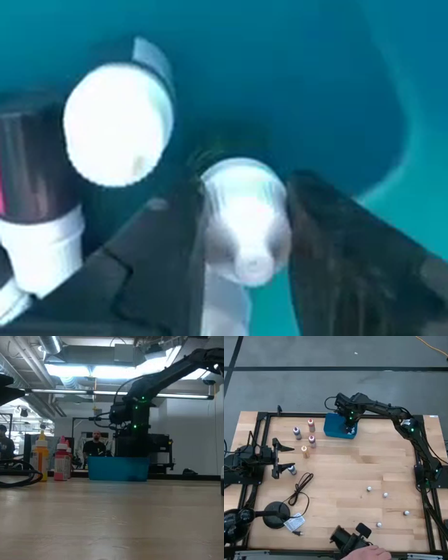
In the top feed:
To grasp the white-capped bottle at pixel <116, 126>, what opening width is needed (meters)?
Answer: 0.020 m
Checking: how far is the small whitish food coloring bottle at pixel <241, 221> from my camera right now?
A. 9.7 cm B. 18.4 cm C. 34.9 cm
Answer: A
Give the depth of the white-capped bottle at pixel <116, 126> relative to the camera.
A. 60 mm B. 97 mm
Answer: B
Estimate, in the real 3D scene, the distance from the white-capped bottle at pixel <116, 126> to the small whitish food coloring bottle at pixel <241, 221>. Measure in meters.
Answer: 0.024 m
